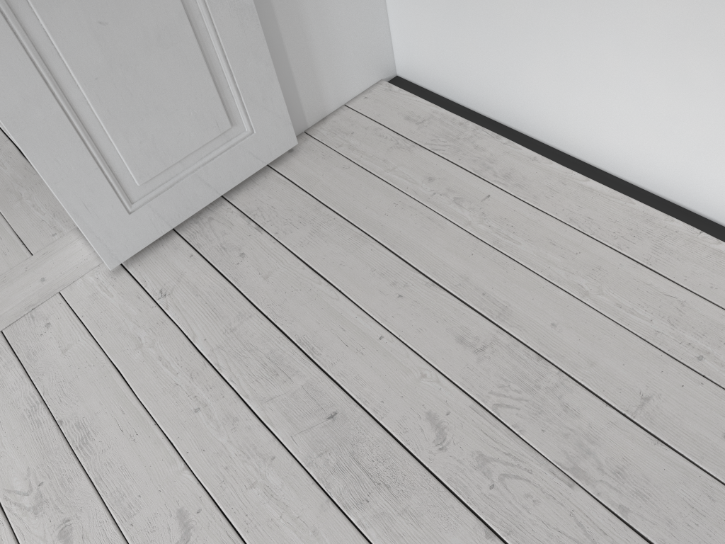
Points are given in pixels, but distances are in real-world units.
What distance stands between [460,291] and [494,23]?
74 centimetres

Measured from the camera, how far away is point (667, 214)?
60.4 inches

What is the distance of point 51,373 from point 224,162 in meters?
0.71

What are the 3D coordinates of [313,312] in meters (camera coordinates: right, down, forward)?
(-0.12, 0.10, 1.53)

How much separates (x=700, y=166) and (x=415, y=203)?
0.69 metres

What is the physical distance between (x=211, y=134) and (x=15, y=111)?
0.49 metres

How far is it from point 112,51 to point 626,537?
1.44m

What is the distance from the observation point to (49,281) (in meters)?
1.76

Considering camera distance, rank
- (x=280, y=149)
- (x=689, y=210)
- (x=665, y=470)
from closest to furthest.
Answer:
1. (x=665, y=470)
2. (x=689, y=210)
3. (x=280, y=149)

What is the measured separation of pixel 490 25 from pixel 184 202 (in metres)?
0.97

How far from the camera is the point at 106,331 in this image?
1607 mm

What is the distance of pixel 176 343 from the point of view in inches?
60.7

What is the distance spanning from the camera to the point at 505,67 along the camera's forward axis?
1.75 metres

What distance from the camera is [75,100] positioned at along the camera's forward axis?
1.43m

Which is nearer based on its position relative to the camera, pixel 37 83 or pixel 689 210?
pixel 37 83

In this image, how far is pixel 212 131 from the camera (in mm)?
1708

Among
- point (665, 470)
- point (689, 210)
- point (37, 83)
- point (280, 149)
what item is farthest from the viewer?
point (280, 149)

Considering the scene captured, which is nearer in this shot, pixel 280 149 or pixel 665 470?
pixel 665 470

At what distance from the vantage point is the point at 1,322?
169 cm

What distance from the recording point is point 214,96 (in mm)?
1659

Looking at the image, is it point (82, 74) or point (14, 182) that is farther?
point (14, 182)

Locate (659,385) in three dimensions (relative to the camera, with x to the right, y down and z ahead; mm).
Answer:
(595, 232, 1257)

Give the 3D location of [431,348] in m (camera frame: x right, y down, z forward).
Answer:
(0.15, 0.18, 1.41)
